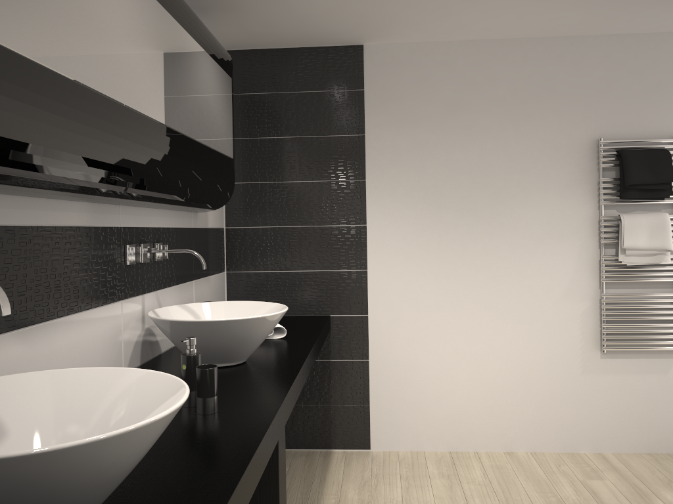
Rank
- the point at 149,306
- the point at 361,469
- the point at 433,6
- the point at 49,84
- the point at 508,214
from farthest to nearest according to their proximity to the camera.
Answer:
the point at 508,214 > the point at 361,469 > the point at 433,6 > the point at 149,306 > the point at 49,84

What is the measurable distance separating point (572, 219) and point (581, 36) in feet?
3.64

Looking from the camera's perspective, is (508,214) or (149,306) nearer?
(149,306)

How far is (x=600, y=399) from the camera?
11.6ft

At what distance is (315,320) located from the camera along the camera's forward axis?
11.2 feet

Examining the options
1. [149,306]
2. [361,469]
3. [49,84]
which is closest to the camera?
[49,84]

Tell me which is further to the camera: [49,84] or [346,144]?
[346,144]

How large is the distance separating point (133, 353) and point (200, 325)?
1.21 ft

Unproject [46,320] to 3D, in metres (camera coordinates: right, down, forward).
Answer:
(-0.84, 0.25, 1.68)

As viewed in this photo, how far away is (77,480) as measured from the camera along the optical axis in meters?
0.94

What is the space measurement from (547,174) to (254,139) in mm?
1819

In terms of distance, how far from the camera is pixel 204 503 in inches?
44.7

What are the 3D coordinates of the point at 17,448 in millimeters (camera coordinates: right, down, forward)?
(-668, 452, 1219)

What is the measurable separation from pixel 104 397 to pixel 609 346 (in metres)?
3.11

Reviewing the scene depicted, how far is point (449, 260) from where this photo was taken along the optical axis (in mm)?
3580

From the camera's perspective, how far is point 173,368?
228cm

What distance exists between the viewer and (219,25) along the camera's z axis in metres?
3.25

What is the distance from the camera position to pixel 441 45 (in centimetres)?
358

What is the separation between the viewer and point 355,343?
362 centimetres

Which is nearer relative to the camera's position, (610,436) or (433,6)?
(433,6)

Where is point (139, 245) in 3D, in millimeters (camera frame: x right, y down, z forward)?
(-796, 52, 2357)

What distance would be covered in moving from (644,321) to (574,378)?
0.54 m

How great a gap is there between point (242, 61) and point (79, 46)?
2.36 m
